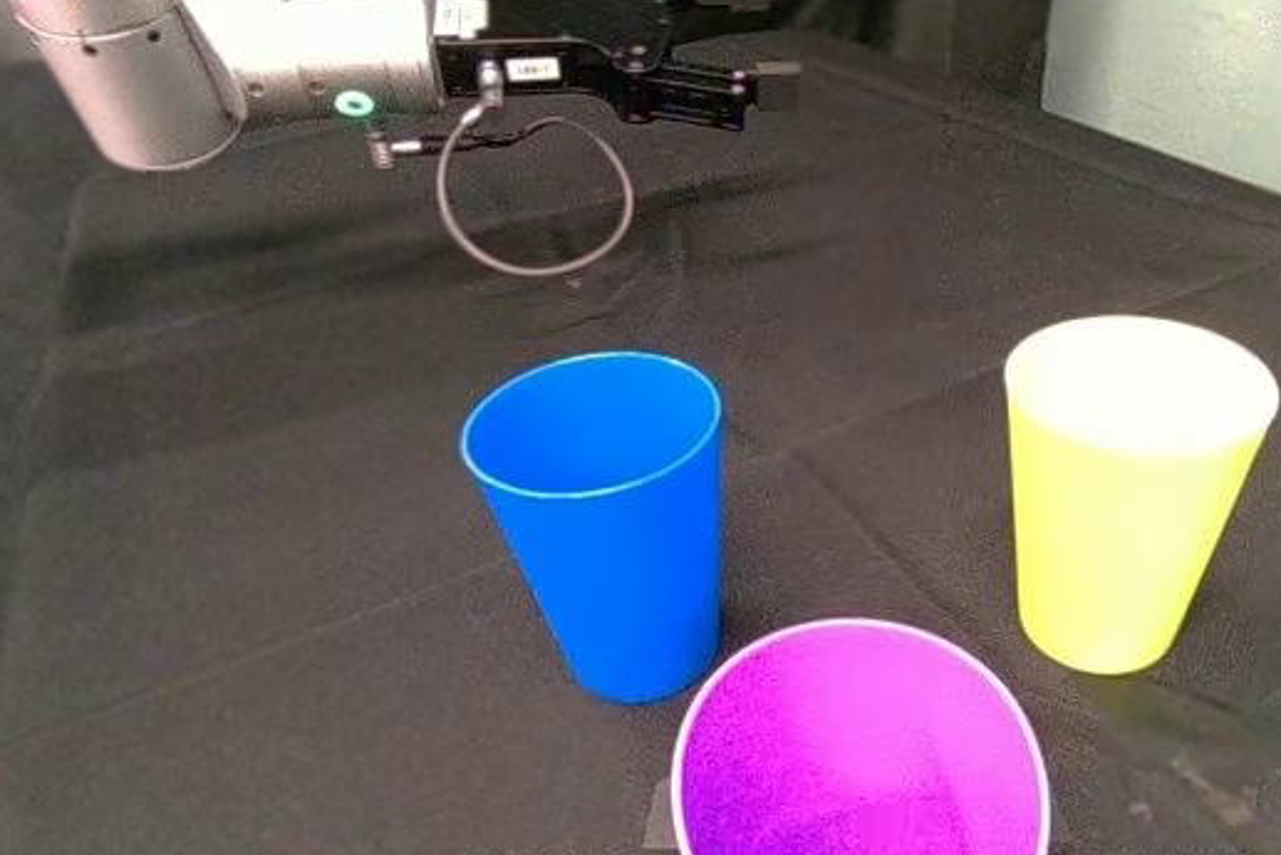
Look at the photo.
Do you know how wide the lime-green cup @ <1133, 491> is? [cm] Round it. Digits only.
5
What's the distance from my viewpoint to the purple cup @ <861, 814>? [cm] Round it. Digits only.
19
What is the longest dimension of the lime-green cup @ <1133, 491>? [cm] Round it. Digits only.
10
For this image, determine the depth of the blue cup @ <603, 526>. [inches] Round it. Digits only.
9
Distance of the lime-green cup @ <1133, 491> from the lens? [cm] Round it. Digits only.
22
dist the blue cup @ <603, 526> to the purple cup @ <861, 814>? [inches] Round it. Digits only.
3
